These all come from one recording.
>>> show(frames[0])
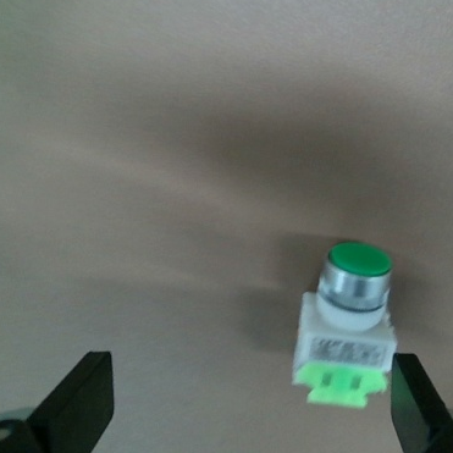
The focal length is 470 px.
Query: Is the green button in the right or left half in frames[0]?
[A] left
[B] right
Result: B
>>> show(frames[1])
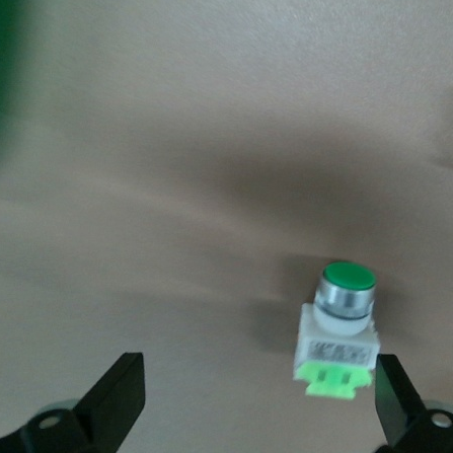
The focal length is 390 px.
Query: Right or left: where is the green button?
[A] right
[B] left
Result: A
